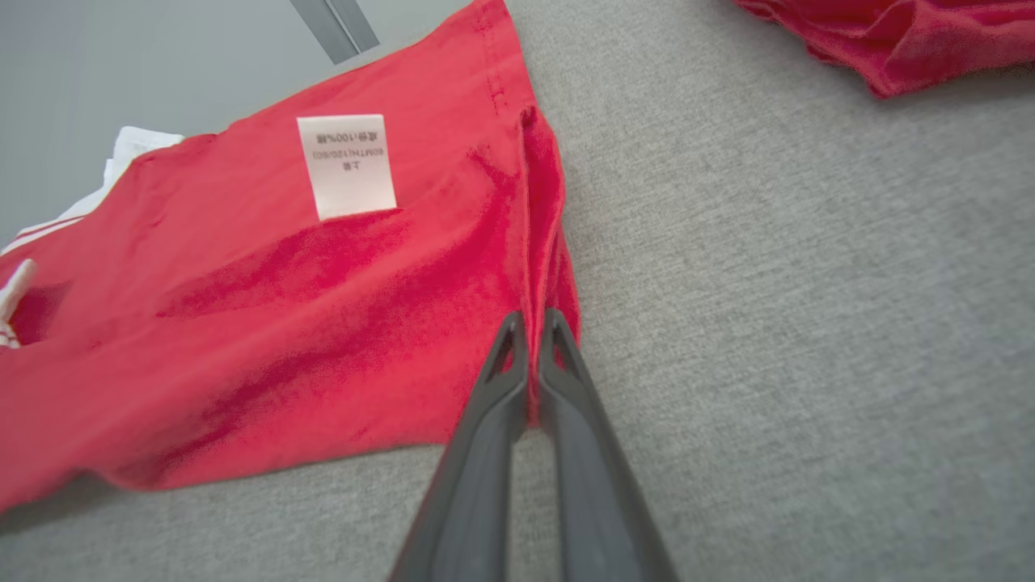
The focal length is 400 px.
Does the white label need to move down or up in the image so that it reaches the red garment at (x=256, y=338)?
down
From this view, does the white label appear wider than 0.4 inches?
yep
